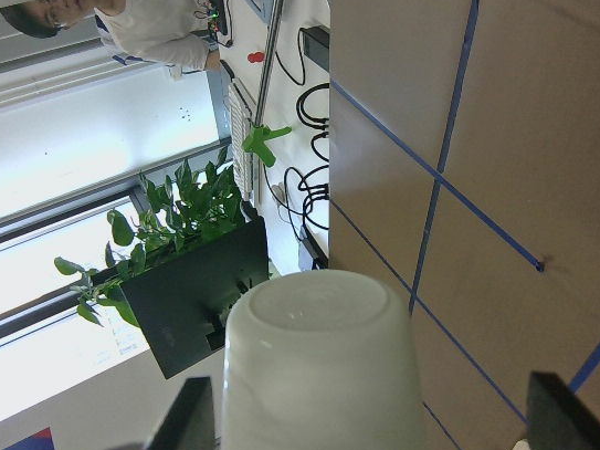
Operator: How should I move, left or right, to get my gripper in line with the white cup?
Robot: Left.
